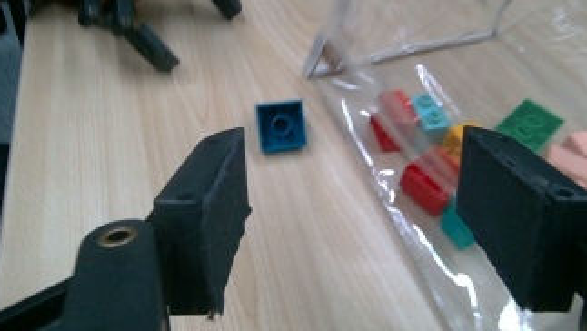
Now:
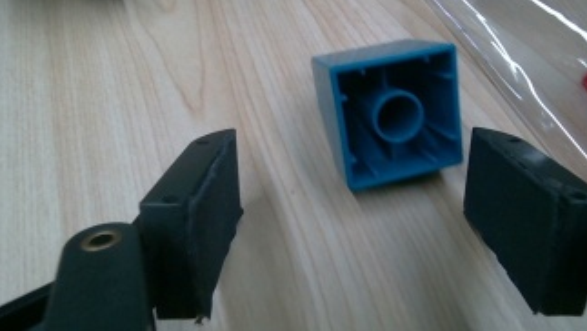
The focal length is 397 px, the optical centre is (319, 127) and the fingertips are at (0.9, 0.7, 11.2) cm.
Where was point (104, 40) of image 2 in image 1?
[163, 93]
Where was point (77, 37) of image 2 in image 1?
[151, 90]
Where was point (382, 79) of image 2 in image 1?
[277, 112]
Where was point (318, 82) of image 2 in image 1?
[255, 114]
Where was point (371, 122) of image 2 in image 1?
[271, 127]
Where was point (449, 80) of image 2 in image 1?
[300, 112]
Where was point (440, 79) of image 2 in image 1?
[297, 112]
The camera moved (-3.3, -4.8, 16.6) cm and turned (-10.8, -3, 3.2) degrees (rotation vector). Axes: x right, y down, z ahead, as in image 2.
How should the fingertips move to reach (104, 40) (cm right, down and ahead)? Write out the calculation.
Match in image 1: (163, 93)
Lens distortion: small
Without the rotation = (163, 93) rotated by (10.8, 3, -3.2) degrees = (178, 25)
Parallax in x = 178 - 104 = 74 px
Pixels from centre = 178 - 319 = -141 px
Depth = (focal length * move right - pixels from centre * move ahead) / parallax = (397 * (-3.3) - (-141) * 16.6) / 74 = (-1310.1 - (-2340.6)) / 74 = 1030.5 / 74 = 13.9 cm
Right of the camera = (x - centre x) * depth / focal length = (104 - 319) * 13.9 / 397 = -7.5 cm
Down from the camera = (y - centre y) * depth / focal length = (40 - 127) * 13.9 / 397 = -3.0 cm
From the fingertips = (right, down, depth) - fingertips = (-7.5, -3.0, 13.9) - (0.9, 0.7, 11.2) = (-8.4, -3.7, 2.7) cm
Between the fingers? no
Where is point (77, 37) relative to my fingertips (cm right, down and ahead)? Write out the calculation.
Match in image 1: (151, 90)
Lens distortion: small
Without the rotation = (151, 90) rotated by (10.8, 3, -3.2) degrees = (166, 23)
Parallax in x = 166 - 77 = 89 px
Pixels from centre = 166 - 319 = -153 px
Depth = (focal length * move right - pixels from centre * move ahead) / parallax = (397 * (-3.3) - (-153) * 16.6) / 89 = (-1310.1 - (-2539.8)) / 89 = 1229.7 / 89 = 13.8 cm
Right of the camera = (x - centre x) * depth / focal length = (77 - 319) * 13.8 / 397 = -8.4 cm
Down from the camera = (y - centre y) * depth / focal length = (37 - 127) * 13.8 / 397 = -3.1 cm
From the fingertips = (right, down, depth) - fingertips = (-8.4, -3.1, 13.8) - (0.9, 0.7, 11.2) = (-9.3, -3.8, 2.6) cm
Between the fingers? no
